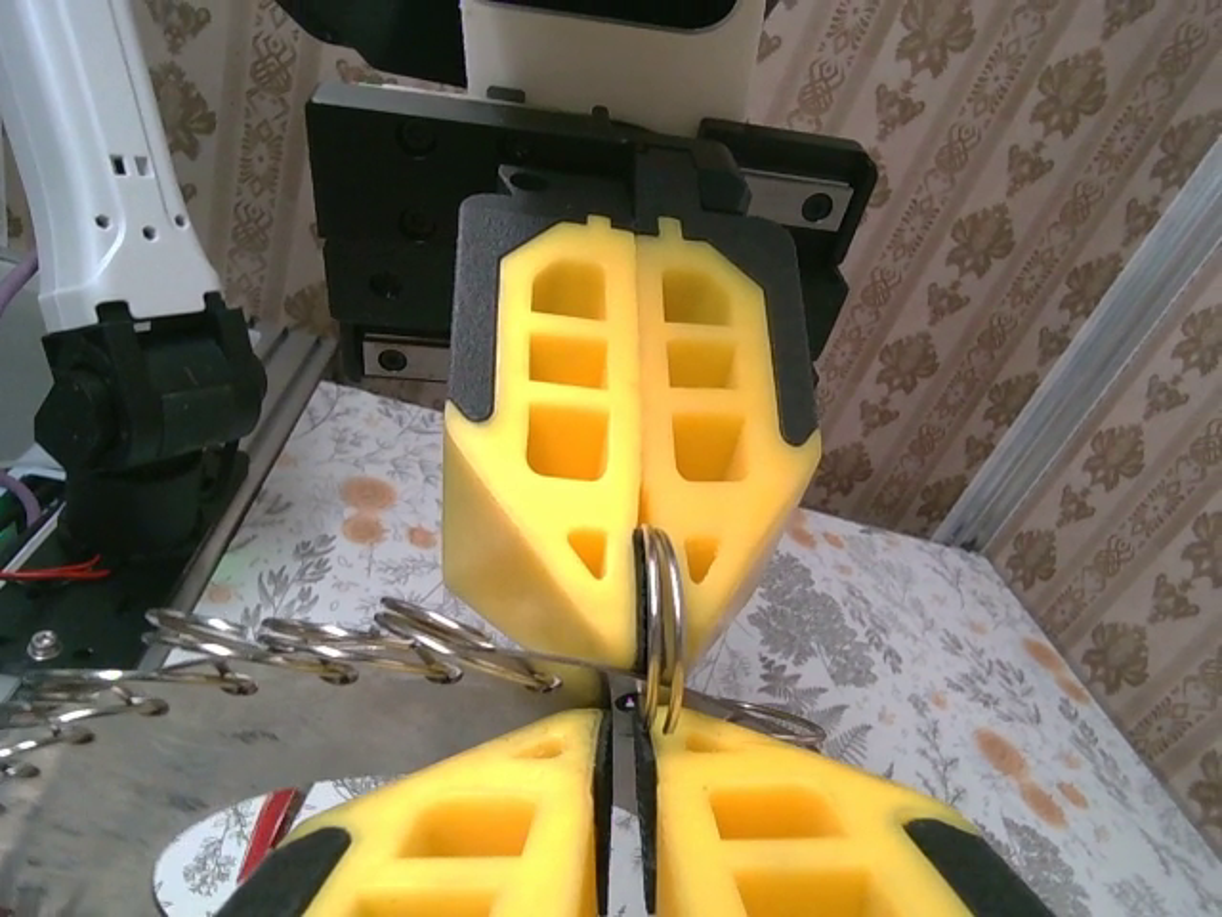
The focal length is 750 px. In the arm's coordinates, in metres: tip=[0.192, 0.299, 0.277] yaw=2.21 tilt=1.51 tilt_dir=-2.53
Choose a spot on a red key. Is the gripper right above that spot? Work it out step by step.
Red key: pixel (277, 812)
Spot straight below the gripper: (626, 742)
Error right in the picture ≈ -0.060 m
Error up in the picture ≈ 0.142 m, ignoring height (the point only appears below the landing spot because of the viewpoint)
Picture right, in the arm's axes = (cos(yaw), sin(yaw)) = (cos(2.21), sin(2.21)) = (-0.597, 0.803)
Picture up, in the arm's axes = (-sin(yaw), cos(yaw)) = (-0.803, -0.597)
Move = error right · picture right + error up · picture up = -0.060 · (-0.597, 0.803) + 0.142 · (-0.803, -0.597) = (-0.078, -0.133) m
Target = tip + move = (0.192, 0.299) + (-0.078, -0.133) = (0.114, 0.166) m
Distance to move = √((-0.078)² + (-0.133)²) = 0.154 m
Lined up (within 0.02 m)? 0.154 ≥ 0.02, so no
